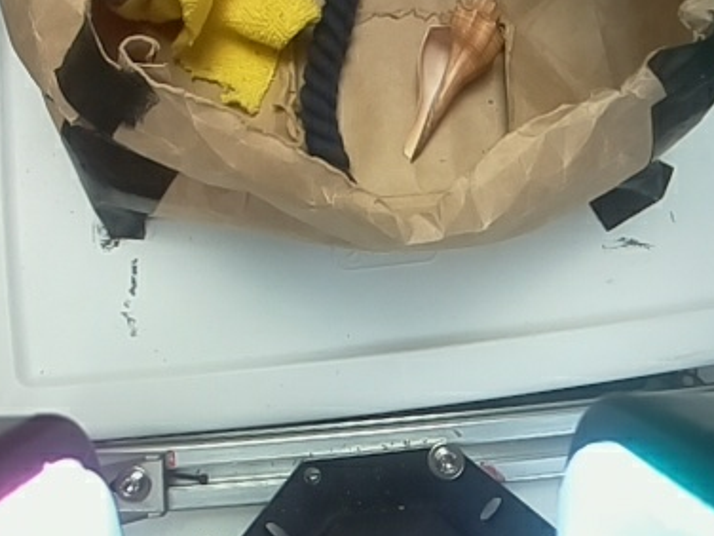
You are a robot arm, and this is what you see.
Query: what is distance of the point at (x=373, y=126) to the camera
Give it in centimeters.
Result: 28.6 cm
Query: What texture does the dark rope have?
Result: Twisted strands
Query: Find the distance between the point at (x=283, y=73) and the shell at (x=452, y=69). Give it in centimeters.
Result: 7.7 cm
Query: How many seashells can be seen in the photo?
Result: There is one seashell.
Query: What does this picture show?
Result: A crumpled brown paper bag, held with black tape on a white surface, contains a seashell, a dark rope and a yellow cloth, with parts of a gripper at the bottom of the view.
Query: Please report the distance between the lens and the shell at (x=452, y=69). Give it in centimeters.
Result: 28.3 cm
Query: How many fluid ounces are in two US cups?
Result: Two US cups hold 16 fluid ounces.
